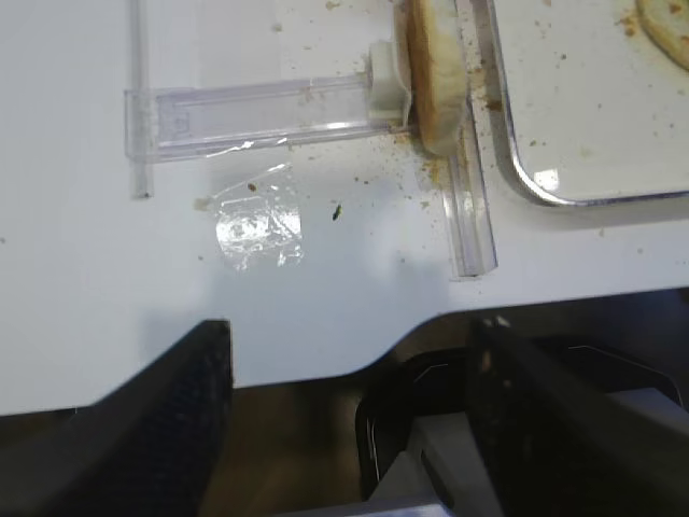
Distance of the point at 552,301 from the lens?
around 27.3 cm
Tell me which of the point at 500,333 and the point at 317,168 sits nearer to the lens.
the point at 500,333
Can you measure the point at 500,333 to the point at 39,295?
around 25.3 cm
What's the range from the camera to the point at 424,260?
around 27.7 cm
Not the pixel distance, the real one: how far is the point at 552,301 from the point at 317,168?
around 14.2 cm
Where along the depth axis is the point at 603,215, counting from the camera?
around 28.0 cm
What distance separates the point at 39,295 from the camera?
around 27.4 cm
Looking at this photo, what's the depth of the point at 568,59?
around 29.4 cm
